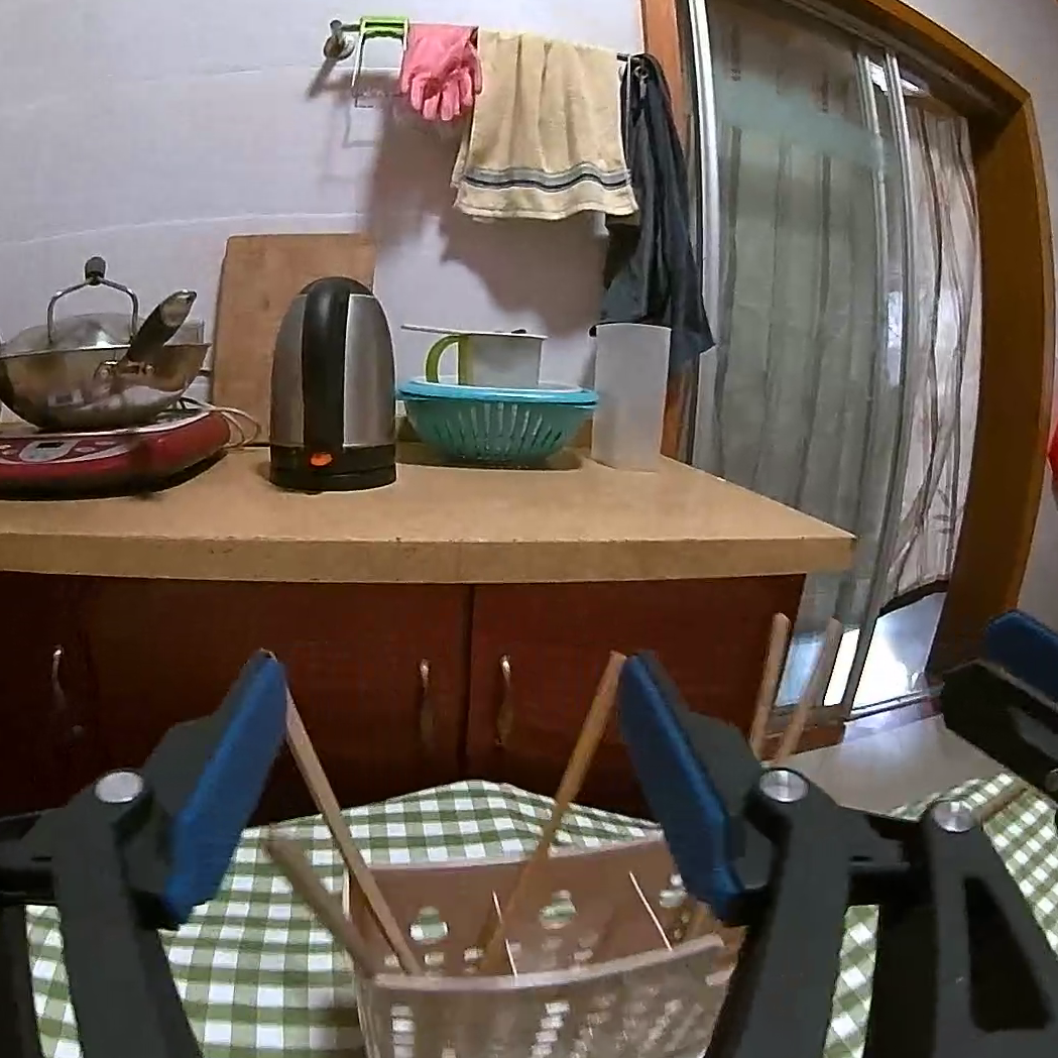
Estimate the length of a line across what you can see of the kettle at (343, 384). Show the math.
Physical size ~ 13.8 cm
Endpoints: (271, 384), (394, 384)
Size in the image = 394 - 271 = 123 px
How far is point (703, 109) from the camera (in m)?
1.06
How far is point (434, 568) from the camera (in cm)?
51.1
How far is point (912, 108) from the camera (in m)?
1.26
